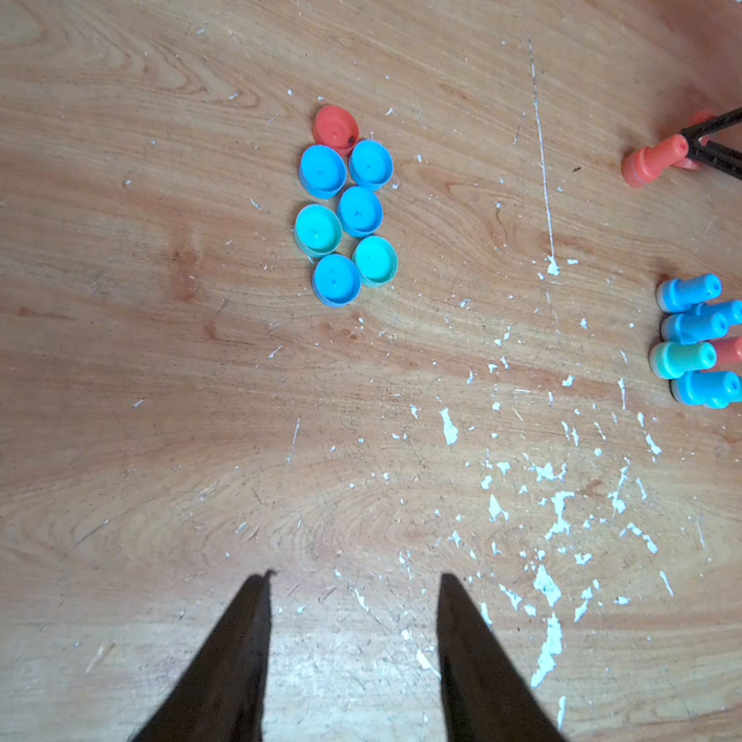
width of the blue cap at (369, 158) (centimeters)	2.7
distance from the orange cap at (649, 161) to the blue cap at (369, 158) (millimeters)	236
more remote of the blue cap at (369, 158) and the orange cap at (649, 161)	orange cap
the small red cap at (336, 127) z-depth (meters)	0.245
